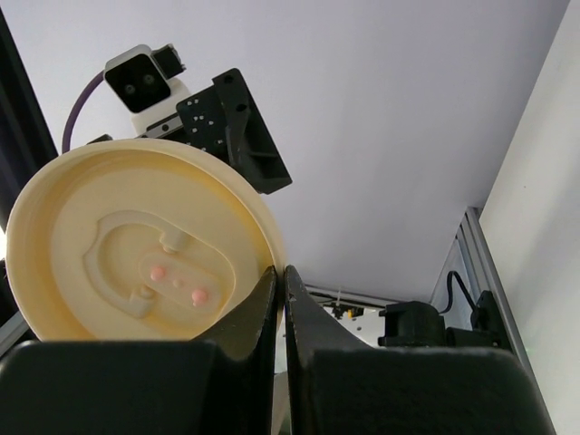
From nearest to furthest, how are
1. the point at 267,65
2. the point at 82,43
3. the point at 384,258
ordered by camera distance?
the point at 267,65, the point at 82,43, the point at 384,258

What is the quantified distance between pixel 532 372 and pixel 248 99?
16.67 inches

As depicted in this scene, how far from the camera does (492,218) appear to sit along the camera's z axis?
563mm

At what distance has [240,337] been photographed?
0.245ft

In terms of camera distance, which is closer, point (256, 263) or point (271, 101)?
point (256, 263)

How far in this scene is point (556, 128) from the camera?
0.415 metres

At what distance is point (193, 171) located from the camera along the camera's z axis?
0.143m

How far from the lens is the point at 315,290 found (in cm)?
88.5

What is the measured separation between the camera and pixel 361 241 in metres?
0.789

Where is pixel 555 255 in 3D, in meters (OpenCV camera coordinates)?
(0.289, 0.038, 0.381)

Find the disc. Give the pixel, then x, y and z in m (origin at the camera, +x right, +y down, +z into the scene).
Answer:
(137, 246), at (-0.067, 0.011, 0.154)

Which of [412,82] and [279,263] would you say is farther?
[412,82]

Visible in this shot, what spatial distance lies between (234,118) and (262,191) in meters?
0.060

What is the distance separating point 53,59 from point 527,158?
2.759 feet

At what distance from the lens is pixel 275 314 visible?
0.300 feet

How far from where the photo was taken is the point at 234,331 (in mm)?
80

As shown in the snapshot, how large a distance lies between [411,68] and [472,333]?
410mm

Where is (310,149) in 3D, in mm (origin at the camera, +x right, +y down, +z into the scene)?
(39, -136, 685)
